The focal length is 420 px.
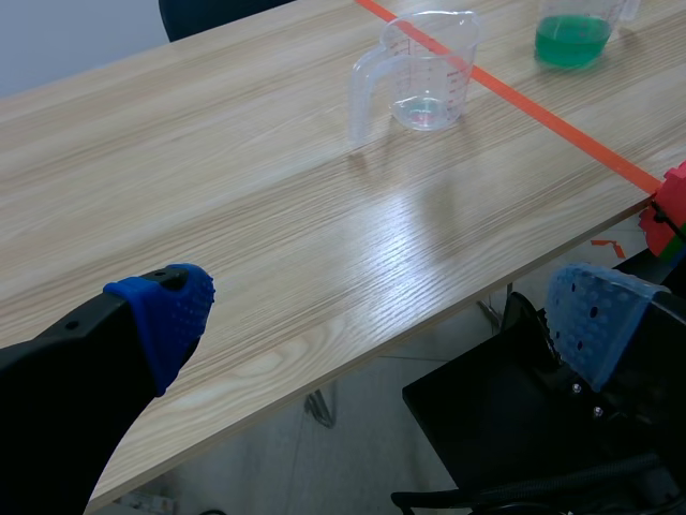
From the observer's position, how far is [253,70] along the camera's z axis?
0.550 m

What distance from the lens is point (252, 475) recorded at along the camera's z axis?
3.078ft

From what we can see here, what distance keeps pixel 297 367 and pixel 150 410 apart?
0.103 metres

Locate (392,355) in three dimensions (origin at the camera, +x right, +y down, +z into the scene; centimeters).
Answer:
(11.8, 22.8, 107.3)

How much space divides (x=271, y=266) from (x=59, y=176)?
0.956ft

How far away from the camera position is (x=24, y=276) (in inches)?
14.62

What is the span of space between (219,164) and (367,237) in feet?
0.621

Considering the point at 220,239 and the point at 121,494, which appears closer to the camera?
the point at 121,494

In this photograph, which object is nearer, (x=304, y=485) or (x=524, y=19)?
(x=524, y=19)

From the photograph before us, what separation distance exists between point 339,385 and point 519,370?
2.000ft

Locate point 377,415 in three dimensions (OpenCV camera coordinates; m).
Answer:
(0.073, 0.351, 0.986)

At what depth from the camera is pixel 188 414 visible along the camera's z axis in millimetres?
280

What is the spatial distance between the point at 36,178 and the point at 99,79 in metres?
0.206

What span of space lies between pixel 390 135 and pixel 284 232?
159 mm

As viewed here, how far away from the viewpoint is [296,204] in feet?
1.278

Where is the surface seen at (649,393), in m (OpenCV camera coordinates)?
(0.061, 0.026, 0.084)

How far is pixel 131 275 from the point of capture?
14.13 inches

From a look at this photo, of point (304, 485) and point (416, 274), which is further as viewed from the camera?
point (304, 485)

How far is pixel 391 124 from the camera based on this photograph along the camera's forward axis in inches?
17.59

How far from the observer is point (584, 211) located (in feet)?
1.140

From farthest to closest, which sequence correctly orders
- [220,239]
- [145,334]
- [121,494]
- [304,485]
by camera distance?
[304,485]
[220,239]
[121,494]
[145,334]

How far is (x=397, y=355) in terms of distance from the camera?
1.072 metres

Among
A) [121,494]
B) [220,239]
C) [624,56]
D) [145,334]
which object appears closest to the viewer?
[145,334]
